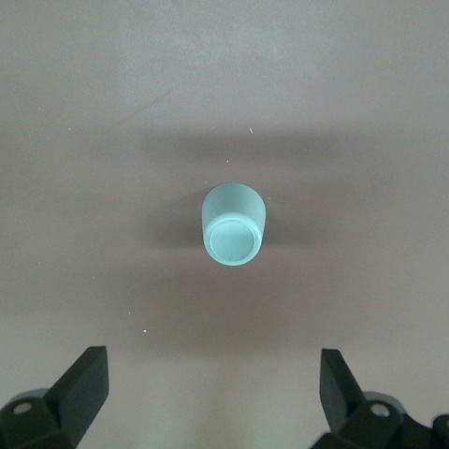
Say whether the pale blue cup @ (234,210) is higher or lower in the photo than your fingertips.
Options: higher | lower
higher
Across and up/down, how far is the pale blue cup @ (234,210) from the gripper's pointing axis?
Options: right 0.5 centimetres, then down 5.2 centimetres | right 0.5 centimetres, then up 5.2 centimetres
right 0.5 centimetres, then up 5.2 centimetres
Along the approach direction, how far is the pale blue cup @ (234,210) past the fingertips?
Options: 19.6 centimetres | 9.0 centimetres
19.6 centimetres
